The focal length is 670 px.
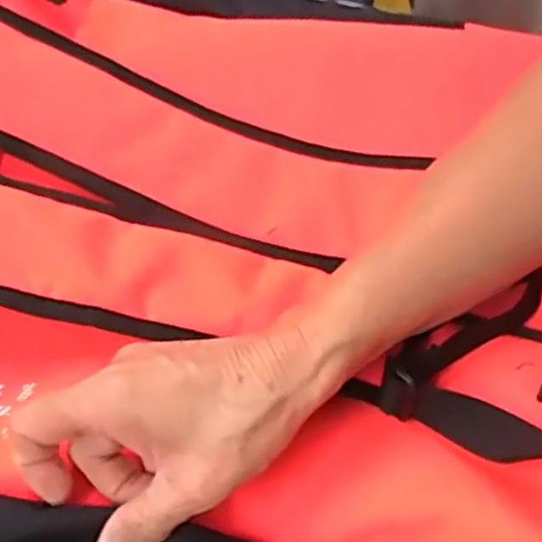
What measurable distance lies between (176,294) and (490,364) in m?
0.167

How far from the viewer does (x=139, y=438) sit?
0.889ft

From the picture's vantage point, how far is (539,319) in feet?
1.195

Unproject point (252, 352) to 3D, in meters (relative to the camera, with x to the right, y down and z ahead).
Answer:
(-0.008, 0.036, 0.284)

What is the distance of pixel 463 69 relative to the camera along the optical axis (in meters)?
0.489

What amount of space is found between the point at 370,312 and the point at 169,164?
0.548 ft

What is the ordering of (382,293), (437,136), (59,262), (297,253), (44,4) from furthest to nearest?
(437,136), (44,4), (297,253), (59,262), (382,293)

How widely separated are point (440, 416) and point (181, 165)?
0.669 feet

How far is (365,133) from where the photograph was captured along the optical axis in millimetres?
536

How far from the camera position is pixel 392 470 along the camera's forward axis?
30.8cm

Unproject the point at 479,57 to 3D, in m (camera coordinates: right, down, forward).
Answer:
(0.148, -0.149, 0.481)

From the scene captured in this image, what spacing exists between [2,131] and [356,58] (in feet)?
0.789

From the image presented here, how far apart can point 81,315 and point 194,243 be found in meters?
0.076

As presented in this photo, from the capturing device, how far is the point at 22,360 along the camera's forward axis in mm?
346

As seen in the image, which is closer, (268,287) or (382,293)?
(382,293)

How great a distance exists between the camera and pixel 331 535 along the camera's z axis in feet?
0.982

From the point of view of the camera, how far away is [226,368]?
0.915ft

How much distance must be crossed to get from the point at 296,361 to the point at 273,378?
0.012 metres

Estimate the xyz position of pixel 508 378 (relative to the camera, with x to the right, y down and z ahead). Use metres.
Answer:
(0.122, 0.055, 0.330)

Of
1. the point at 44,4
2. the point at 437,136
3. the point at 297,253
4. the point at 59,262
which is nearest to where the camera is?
the point at 59,262

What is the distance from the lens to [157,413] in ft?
0.876

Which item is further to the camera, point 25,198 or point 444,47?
point 444,47

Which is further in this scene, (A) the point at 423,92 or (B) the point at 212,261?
(A) the point at 423,92
